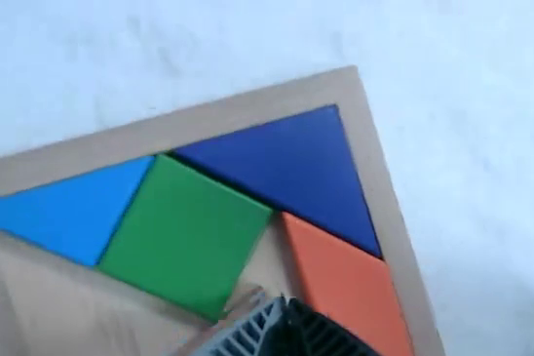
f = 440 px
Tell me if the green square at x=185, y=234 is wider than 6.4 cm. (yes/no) no
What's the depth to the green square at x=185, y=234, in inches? 4.9 in
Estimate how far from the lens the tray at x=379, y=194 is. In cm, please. 13.5 cm
